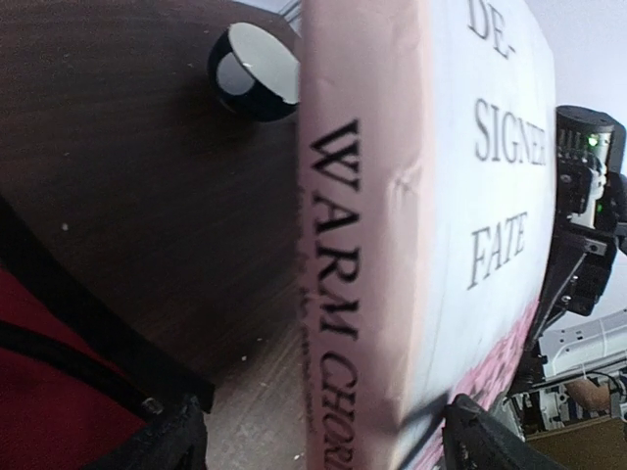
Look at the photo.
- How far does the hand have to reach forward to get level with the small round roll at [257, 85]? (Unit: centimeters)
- Around 23.7 centimeters forward.
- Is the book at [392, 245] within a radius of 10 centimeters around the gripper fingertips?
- Yes
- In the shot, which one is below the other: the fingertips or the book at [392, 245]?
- The fingertips appear below the book at [392, 245] in the shot.
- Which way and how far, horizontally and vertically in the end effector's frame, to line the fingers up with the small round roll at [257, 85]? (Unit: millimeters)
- Go 61 millimeters to the left and 106 millimeters up.
